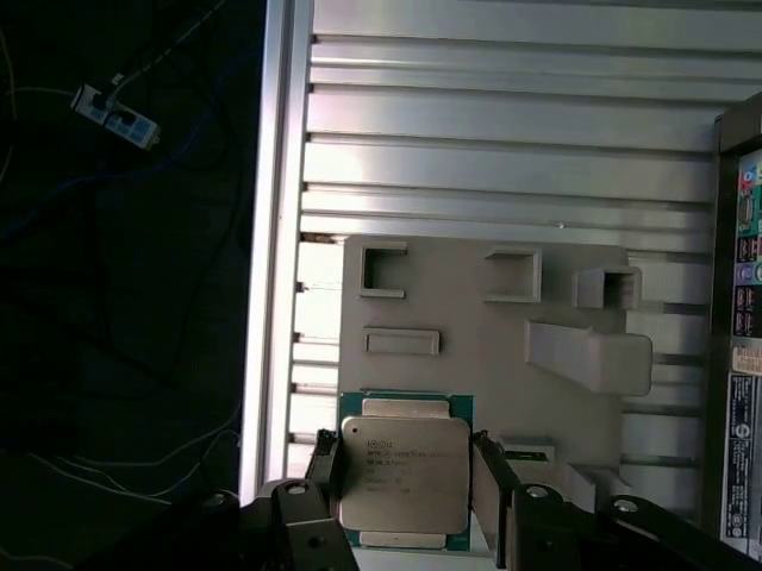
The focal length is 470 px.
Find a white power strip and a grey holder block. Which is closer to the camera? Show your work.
White power strip: pixel (141, 131), depth ≈ 122.2 cm
Grey holder block: pixel (610, 363), depth ≈ 22.0 cm
Compare the depths: 22.0 < 122.2
Closer: grey holder block
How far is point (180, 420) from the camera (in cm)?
122.8
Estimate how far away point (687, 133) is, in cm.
36.2
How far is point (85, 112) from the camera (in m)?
1.225
